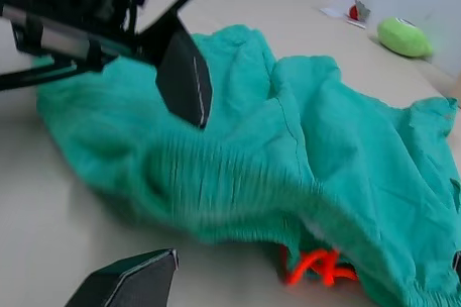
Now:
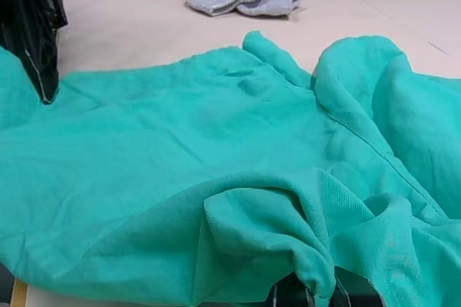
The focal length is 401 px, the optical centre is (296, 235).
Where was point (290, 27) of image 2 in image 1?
hidden
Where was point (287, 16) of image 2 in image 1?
hidden
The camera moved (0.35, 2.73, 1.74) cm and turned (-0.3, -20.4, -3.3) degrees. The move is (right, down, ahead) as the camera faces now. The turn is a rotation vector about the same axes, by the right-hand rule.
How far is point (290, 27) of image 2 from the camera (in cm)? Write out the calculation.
Same point in image 1: hidden, so can't triangulate
Depth by eye ≈ 41.7 cm
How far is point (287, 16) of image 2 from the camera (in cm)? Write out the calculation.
Same point in image 1: hidden, so can't triangulate
Depth by eye ≈ 44.3 cm
